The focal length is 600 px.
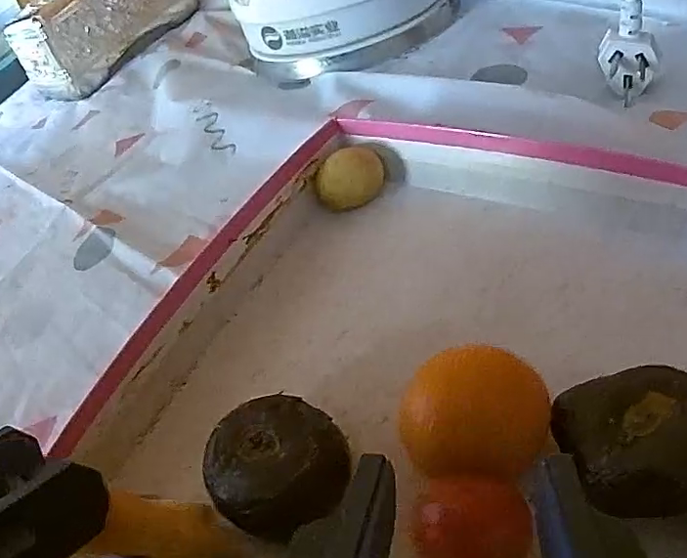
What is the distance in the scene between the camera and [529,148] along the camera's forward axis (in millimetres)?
218

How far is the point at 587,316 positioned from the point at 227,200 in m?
0.187

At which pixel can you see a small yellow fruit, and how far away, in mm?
[353, 179], 248 mm

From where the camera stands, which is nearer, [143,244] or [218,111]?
[143,244]

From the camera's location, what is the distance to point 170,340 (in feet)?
0.700

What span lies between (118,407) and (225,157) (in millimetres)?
169

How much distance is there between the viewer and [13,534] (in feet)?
0.320

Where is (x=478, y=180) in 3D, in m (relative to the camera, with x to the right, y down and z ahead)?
(0.053, -0.040, 0.236)

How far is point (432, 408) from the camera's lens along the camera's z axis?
145 millimetres

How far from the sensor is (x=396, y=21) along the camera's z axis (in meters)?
0.355

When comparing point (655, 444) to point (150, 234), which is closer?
point (655, 444)

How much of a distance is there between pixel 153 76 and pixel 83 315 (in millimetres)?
266

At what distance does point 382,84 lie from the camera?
31.5 cm

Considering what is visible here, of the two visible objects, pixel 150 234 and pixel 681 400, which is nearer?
pixel 681 400

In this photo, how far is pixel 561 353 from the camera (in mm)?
180

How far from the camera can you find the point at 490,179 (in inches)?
9.18

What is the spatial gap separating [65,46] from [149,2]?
0.095 m

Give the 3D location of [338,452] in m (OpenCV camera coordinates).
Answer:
(-0.002, 0.047, 0.160)

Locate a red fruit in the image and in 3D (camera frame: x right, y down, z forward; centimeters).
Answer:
(473, 523), at (2.9, 5.7, 12.9)
